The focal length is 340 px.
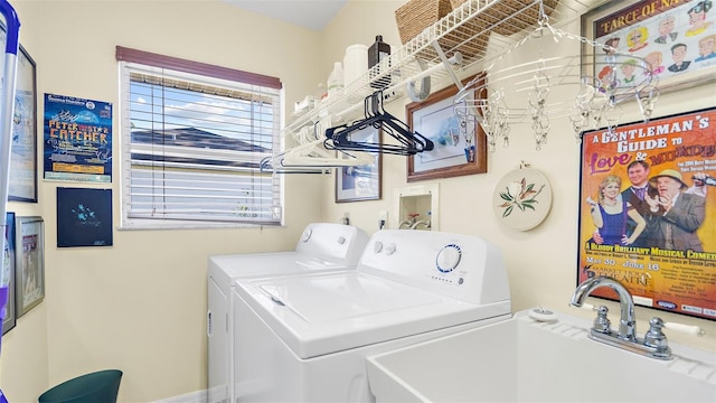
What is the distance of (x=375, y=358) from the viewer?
849mm

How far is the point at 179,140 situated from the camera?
223cm

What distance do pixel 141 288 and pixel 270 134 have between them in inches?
50.4

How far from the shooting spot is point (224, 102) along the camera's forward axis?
238 cm

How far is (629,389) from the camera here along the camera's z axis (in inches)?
33.0

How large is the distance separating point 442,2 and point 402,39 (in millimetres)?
229

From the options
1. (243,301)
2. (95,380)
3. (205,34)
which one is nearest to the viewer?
(243,301)

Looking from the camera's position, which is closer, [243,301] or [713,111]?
[713,111]

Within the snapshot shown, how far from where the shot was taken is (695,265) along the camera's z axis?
82 cm

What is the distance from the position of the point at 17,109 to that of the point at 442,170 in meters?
1.86

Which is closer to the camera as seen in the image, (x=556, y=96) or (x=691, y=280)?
(x=691, y=280)

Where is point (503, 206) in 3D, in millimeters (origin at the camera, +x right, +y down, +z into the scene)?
(537, 19, 1267)

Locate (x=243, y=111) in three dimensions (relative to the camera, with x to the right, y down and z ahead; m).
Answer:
(-0.81, -0.63, 2.43)

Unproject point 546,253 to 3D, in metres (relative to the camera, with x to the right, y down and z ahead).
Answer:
(0.63, 0.17, 1.15)

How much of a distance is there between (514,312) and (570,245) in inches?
13.4

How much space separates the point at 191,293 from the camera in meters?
2.19

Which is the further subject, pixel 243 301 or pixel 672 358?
pixel 243 301

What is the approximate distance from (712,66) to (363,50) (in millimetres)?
1270

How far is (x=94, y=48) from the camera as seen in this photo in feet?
6.42

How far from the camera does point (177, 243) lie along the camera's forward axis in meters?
2.15

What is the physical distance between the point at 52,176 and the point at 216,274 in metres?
0.99

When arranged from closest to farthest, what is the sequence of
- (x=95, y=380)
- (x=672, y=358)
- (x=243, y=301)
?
1. (x=672, y=358)
2. (x=243, y=301)
3. (x=95, y=380)

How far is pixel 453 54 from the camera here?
1.26 metres
